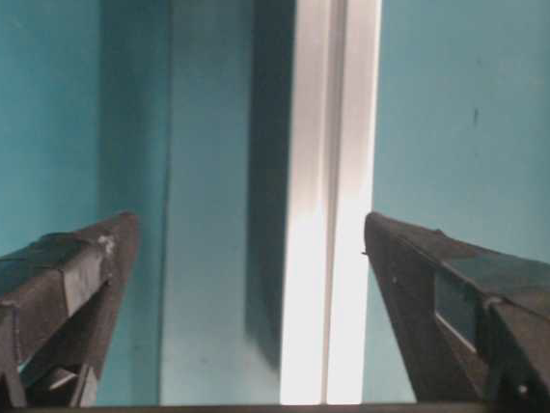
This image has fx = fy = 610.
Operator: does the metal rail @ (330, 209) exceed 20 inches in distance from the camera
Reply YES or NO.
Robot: NO
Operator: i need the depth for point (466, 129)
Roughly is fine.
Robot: 10 inches
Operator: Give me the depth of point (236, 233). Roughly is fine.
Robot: 11 inches
